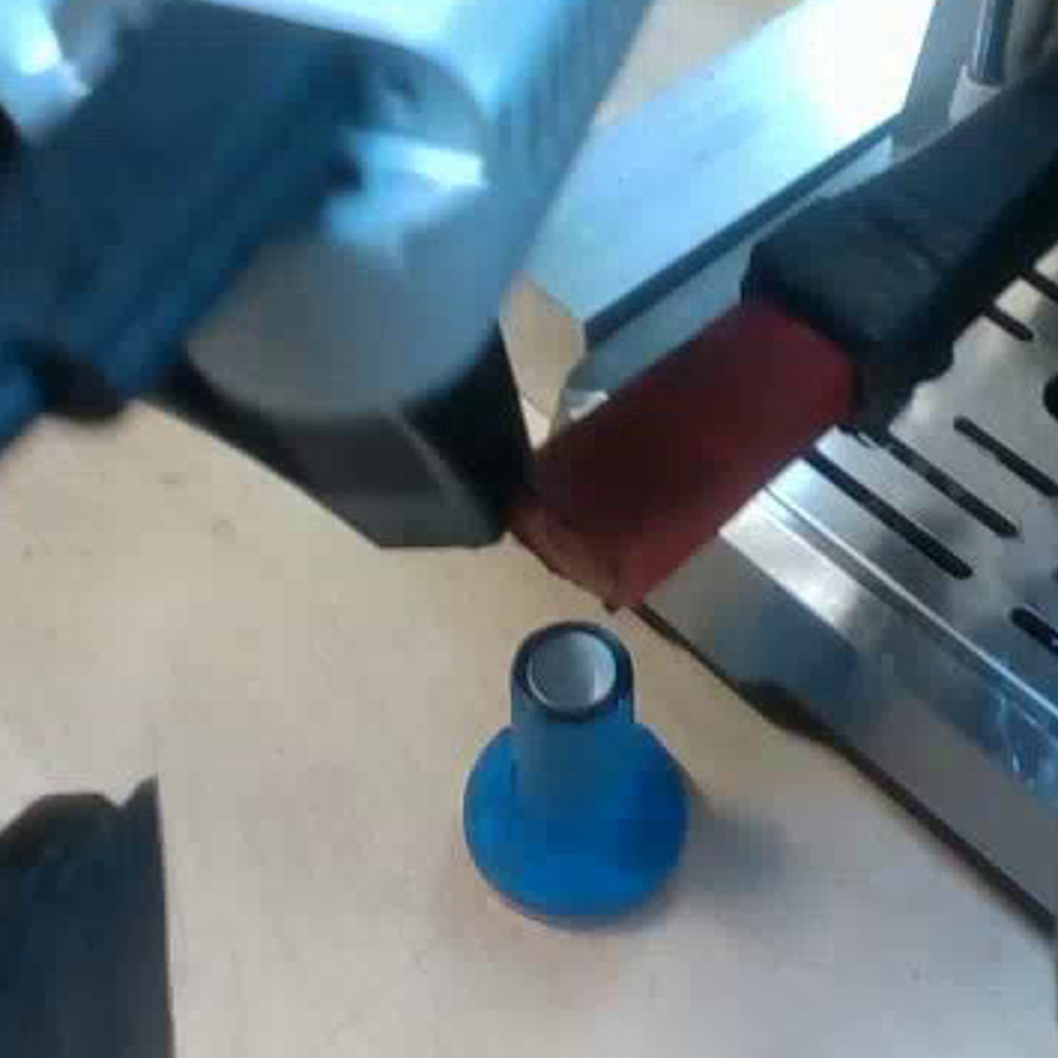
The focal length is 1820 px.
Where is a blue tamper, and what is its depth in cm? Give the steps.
Pixel: (578, 796)
Edges: (492, 742), (685, 816)
Size in pixels = √((685 − 492)² + (816 − 742)²) = 207 px
Actual size ≈ 4.7 cm
Depth = focal length × actual size ÷ size in pixels = 1820 × 4.7 ÷ 207 = 41.3 cm
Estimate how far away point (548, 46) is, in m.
0.10
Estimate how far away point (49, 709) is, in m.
0.44
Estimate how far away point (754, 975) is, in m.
0.40
